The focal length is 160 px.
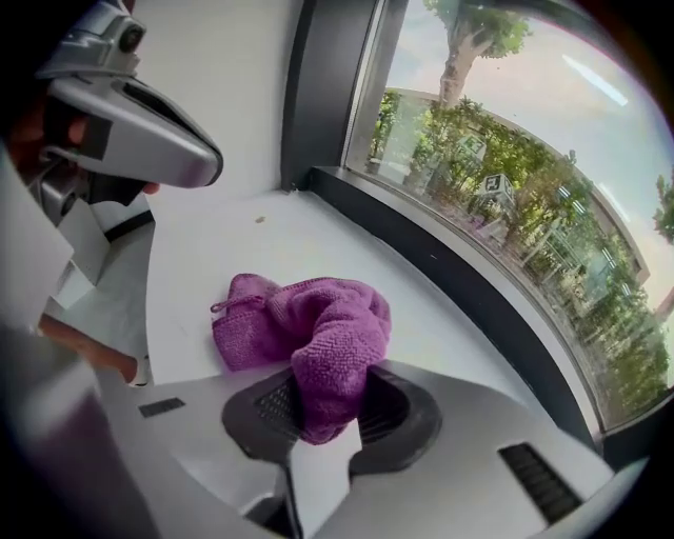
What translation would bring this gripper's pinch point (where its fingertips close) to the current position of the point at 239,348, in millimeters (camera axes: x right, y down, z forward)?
(-71, 7, 3)

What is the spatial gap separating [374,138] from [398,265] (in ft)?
0.855

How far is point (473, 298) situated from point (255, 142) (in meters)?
0.399

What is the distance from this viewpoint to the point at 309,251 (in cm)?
19.1

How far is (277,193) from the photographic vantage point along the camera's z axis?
0.940ft

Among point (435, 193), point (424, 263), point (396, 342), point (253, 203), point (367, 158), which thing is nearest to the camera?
point (396, 342)

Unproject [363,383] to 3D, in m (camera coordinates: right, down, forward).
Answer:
(0.012, 0.050, 0.064)

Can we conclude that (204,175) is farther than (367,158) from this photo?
No

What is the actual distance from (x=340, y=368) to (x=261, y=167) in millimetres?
339

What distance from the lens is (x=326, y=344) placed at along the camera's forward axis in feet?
0.220

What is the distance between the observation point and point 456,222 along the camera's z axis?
0.678 feet

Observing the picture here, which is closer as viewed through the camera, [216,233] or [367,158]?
[216,233]

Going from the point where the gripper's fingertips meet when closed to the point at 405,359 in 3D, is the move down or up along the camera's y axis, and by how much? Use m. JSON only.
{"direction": "down", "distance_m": 0.022}

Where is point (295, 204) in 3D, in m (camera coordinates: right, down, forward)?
(-0.073, -0.122, 0.263)

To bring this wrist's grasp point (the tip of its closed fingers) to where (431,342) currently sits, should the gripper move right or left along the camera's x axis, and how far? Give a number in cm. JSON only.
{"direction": "right", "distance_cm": 10.0}

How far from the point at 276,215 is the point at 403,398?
0.856 ft

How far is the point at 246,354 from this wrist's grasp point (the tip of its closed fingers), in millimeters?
65

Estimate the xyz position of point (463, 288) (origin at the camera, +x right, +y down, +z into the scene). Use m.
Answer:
(0.148, 0.017, 0.156)

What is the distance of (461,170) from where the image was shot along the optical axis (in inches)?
6.90

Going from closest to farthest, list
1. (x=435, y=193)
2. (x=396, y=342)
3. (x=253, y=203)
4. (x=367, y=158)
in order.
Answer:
(x=396, y=342) < (x=435, y=193) < (x=253, y=203) < (x=367, y=158)

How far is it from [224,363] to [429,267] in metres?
0.243

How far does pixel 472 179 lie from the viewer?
169mm

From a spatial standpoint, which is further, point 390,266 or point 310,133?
point 310,133

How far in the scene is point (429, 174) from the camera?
0.214 meters

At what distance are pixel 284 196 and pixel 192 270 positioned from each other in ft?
0.685

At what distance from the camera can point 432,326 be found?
148 millimetres

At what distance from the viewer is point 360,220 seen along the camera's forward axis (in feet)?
0.792
